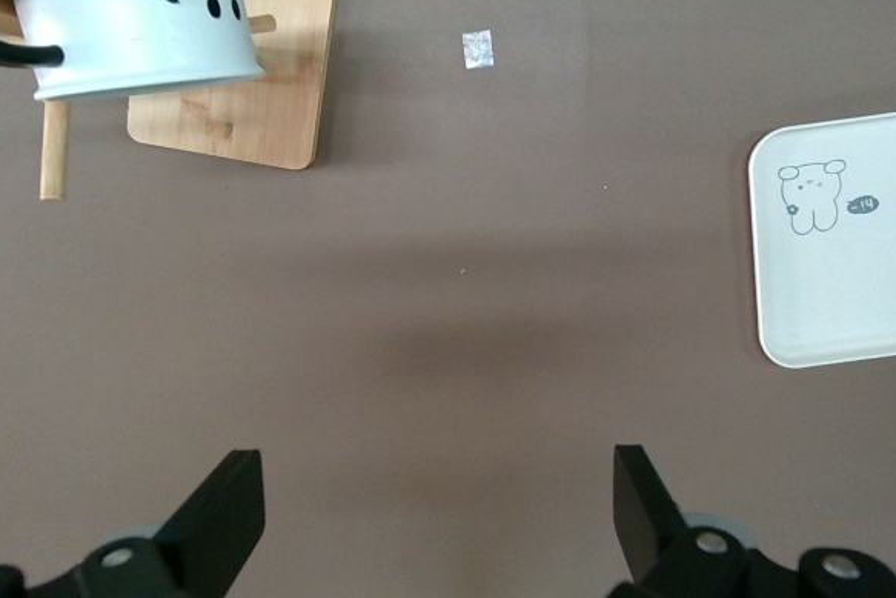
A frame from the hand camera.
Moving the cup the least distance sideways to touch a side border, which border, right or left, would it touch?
left
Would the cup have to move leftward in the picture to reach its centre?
no
